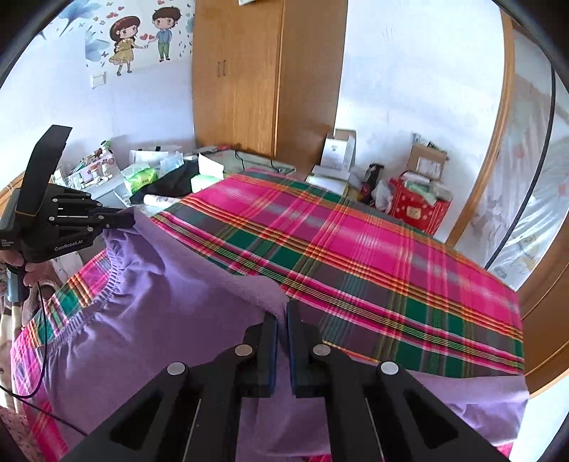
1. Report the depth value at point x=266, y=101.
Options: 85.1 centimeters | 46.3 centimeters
85.1 centimeters
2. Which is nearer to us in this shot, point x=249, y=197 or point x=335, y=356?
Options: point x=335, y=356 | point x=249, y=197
point x=335, y=356
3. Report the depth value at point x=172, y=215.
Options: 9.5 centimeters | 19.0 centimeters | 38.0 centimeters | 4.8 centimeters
38.0 centimeters
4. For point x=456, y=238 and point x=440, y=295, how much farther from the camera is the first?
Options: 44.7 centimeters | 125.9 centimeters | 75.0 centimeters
75.0 centimeters
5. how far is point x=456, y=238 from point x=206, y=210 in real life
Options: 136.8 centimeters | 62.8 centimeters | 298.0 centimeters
136.8 centimeters
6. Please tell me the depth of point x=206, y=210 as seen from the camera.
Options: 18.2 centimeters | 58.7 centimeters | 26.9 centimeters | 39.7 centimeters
39.7 centimeters
